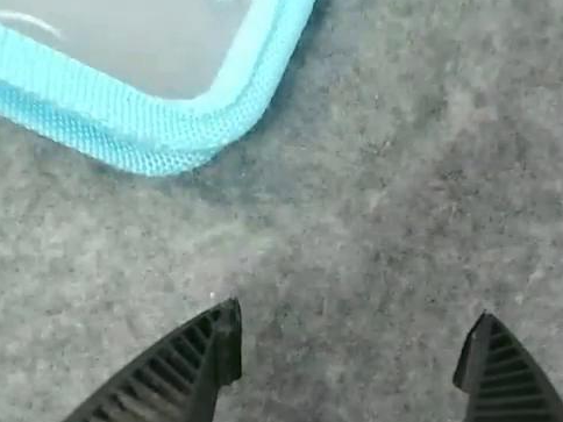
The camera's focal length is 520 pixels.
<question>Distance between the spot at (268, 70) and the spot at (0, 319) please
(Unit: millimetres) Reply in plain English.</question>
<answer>Around 91 millimeters.</answer>
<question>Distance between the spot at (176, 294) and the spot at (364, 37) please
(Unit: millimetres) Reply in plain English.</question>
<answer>Around 88 millimeters.</answer>
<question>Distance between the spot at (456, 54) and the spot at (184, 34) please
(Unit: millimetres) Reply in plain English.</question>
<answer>Around 76 millimeters.</answer>
